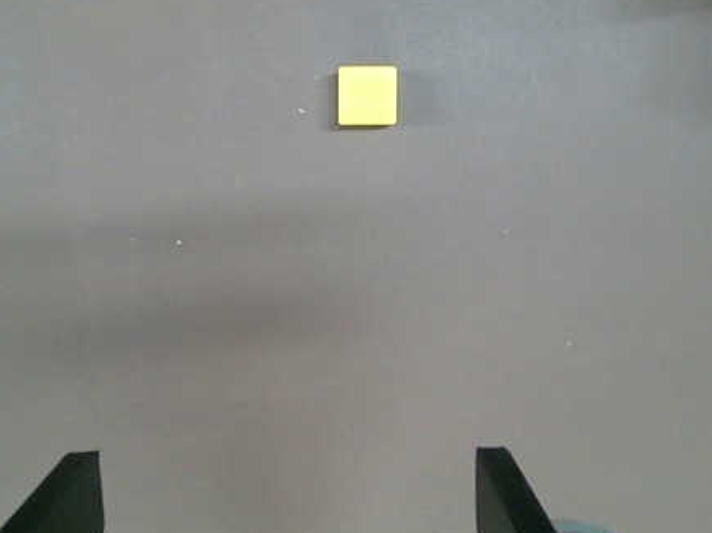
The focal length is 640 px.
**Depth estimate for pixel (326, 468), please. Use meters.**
0.668

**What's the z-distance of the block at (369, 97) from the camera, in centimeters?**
54.5

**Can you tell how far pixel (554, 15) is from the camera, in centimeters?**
56.6

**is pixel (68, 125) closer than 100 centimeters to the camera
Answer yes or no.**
Yes

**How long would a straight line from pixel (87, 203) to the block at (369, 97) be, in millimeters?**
292

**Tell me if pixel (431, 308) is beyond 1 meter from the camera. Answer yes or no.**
No

